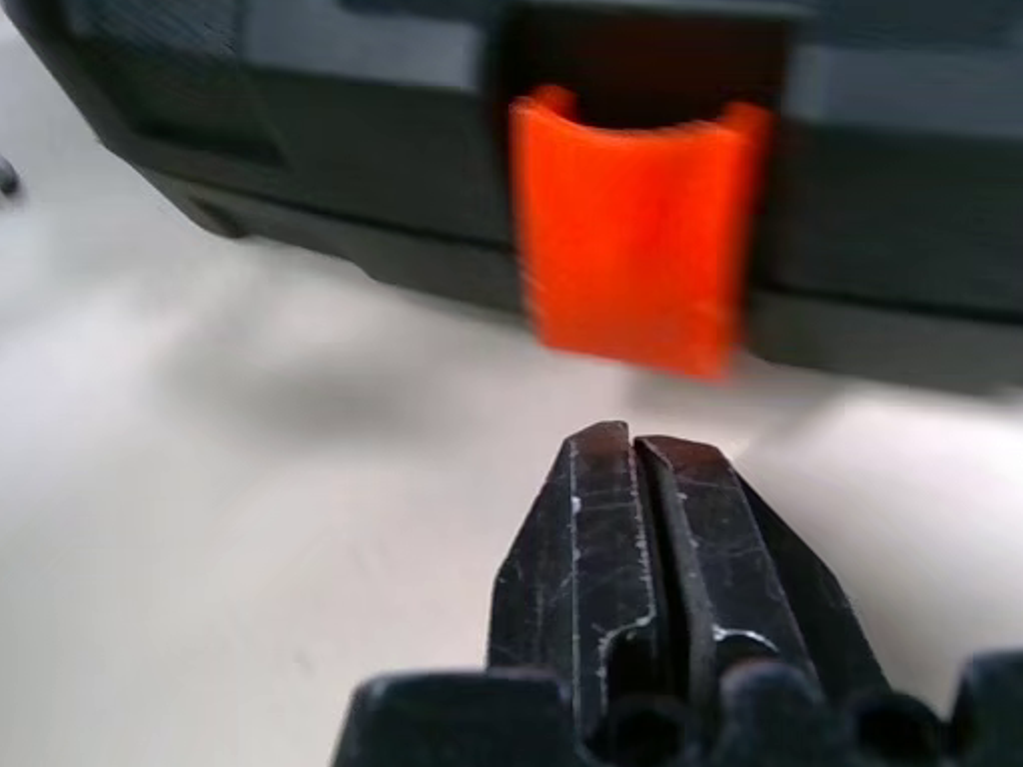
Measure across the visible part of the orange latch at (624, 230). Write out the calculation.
True size ≈ 3.2 cm
Edges: (517, 221), (746, 242)
Size in the image = √((746 − 517)² + (242 − 221)²) = 230 px
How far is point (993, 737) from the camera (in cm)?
5.1
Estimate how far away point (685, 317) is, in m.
0.108
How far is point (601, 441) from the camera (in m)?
0.106
